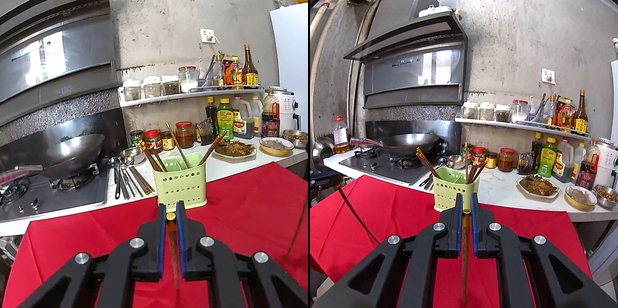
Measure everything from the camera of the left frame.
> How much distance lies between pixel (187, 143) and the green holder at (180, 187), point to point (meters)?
0.495 m
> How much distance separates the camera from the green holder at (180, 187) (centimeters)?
45.1 cm
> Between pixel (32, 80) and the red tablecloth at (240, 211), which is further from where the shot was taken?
Pixel (32, 80)
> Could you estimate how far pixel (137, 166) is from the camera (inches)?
31.6 in
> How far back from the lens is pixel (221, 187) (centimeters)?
54.2 cm
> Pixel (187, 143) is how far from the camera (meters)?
0.913 m
